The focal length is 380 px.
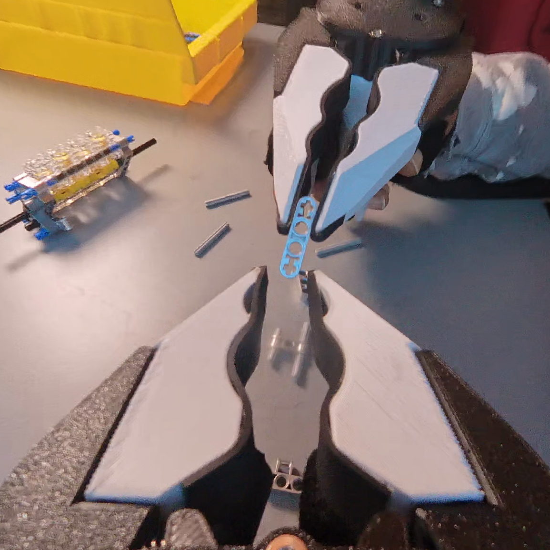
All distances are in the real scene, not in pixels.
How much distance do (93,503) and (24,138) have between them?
400 mm

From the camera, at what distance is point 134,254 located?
0.28 metres

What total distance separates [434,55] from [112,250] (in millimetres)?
229

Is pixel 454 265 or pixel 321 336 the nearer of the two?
pixel 321 336

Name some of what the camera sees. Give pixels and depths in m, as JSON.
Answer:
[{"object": "thin blue beam", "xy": [295, 238], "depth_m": 0.151}, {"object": "yellow bin", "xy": [74, 6], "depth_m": 0.380}, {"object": "table", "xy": [455, 303], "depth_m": 0.263}, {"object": "small grey connector", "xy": [288, 348], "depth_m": 0.232}]

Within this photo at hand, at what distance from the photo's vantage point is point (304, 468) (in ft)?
0.60

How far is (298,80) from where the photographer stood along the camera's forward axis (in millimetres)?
184

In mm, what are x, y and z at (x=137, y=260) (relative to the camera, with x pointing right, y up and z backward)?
(-96, 8, -277)

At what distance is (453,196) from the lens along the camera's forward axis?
348mm

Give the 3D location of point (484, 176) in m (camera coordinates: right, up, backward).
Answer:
(0.187, 0.085, -0.344)

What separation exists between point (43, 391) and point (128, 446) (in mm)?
170

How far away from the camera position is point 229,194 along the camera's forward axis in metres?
0.33

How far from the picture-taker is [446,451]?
0.07 metres

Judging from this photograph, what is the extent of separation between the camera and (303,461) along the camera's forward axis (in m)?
0.18

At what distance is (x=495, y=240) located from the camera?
311 millimetres

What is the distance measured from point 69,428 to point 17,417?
159 mm
